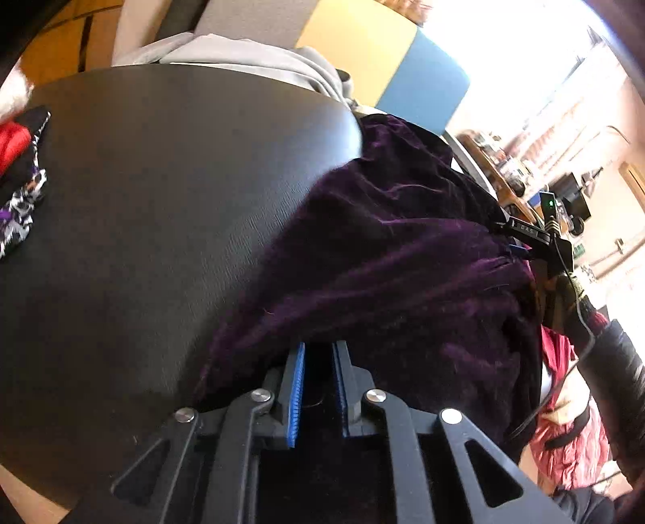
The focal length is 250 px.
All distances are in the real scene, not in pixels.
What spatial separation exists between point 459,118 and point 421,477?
1710mm

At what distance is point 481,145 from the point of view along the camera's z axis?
110.7 cm

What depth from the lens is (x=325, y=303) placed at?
131mm

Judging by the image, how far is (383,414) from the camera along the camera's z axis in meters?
0.066

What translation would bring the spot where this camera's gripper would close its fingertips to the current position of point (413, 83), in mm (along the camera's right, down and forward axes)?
(398, -851, 602)

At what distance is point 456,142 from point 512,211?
0.634 metres

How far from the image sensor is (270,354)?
4.44 inches

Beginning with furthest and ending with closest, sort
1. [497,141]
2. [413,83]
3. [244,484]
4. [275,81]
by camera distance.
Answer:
1. [497,141]
2. [413,83]
3. [275,81]
4. [244,484]

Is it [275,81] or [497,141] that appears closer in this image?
[275,81]

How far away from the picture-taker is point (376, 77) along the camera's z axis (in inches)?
28.05

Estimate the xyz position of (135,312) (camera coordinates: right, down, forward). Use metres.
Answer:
(-0.112, 0.020, 0.119)

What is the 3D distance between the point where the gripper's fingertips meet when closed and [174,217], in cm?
13.5

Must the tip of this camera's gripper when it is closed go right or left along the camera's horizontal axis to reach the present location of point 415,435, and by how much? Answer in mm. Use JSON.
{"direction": "right", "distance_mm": 28}

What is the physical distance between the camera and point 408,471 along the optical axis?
0.043m

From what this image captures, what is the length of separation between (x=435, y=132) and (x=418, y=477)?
1.265 meters

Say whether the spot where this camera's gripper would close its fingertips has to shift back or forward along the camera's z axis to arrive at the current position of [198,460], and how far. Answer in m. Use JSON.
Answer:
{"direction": "back", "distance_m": 0.079}

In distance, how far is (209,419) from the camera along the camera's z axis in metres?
0.066

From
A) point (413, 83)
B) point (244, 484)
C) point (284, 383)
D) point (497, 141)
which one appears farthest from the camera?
point (497, 141)

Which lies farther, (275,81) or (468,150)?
(468,150)

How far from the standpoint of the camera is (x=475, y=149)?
1.123 meters

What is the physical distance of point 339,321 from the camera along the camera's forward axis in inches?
5.07

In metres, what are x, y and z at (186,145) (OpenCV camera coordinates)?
(-0.131, -0.132, 0.194)

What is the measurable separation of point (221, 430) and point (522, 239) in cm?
43.0

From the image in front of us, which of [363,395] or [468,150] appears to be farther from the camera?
[468,150]

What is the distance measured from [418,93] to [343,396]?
1161 millimetres

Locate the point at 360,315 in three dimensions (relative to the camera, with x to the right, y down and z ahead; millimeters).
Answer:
(23, 20, 135)

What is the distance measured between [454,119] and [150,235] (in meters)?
1.660
